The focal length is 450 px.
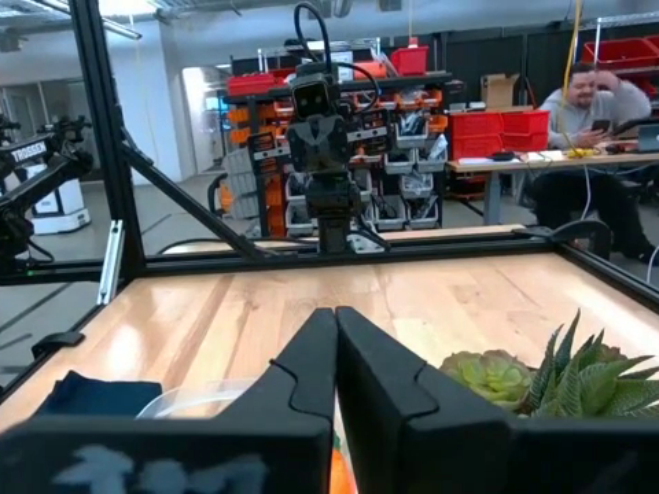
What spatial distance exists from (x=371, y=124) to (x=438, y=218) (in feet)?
5.210

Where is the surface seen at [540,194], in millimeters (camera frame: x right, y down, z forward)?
(1105, -279, 2438)

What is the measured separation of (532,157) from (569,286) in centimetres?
169.0

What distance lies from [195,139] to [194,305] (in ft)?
13.866

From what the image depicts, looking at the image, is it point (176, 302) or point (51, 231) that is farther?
point (51, 231)

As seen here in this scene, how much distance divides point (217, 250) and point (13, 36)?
4.636m

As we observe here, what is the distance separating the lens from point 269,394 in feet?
0.201

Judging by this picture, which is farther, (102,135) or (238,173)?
(238,173)

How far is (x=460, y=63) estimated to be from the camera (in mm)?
3710

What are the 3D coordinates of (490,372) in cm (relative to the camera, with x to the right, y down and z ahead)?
(11.0, 8.7, 31.4)

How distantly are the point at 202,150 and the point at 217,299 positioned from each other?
13.803ft

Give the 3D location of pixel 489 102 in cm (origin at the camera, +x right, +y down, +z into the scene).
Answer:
(119.6, -109.3, 344.7)

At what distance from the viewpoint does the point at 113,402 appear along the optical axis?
0.403 meters

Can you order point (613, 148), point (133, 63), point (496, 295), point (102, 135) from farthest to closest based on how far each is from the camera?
point (133, 63)
point (613, 148)
point (102, 135)
point (496, 295)

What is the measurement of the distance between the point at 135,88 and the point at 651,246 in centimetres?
441.5

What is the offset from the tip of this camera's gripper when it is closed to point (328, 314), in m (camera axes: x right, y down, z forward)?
(-0.001, -0.004, -0.012)

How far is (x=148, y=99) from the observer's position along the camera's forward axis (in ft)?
14.181

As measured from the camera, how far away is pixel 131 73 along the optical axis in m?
4.261

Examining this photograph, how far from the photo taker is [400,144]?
201.4 centimetres

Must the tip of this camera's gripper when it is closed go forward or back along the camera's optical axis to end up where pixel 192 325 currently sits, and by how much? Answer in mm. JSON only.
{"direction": "forward", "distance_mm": 458}

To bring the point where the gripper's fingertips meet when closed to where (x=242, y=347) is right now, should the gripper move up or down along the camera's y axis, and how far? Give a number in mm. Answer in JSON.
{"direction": "down", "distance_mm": 100}

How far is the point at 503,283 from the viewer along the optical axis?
64.1cm

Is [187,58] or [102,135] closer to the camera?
[102,135]

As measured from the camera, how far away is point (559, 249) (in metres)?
0.734

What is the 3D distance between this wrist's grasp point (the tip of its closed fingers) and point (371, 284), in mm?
557

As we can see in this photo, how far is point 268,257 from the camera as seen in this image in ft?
2.447

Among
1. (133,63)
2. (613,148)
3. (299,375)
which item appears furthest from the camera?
(133,63)
